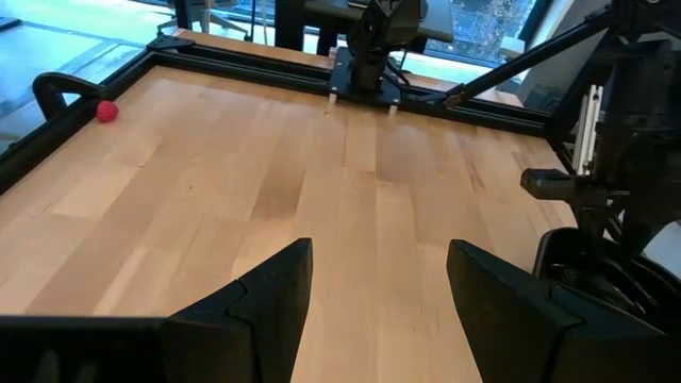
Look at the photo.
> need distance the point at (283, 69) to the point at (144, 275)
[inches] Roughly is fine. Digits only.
18
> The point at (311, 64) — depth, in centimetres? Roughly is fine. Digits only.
66
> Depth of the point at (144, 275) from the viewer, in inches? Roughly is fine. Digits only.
12
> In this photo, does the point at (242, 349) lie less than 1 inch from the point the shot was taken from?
no
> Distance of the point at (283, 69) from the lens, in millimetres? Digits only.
626
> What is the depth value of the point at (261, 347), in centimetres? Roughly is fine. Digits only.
7
